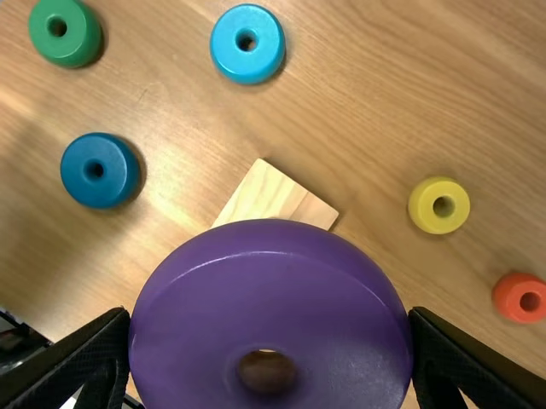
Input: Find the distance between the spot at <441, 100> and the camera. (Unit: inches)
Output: About 11.2 inches.
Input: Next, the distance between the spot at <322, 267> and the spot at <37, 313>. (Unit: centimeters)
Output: About 35.7 centimeters.
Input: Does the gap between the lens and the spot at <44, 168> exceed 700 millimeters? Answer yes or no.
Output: No.
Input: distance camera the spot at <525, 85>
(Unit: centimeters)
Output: About 27.9 centimeters.
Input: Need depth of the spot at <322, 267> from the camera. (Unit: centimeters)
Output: About 7.6 centimeters.
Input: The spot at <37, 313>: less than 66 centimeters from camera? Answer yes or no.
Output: Yes.
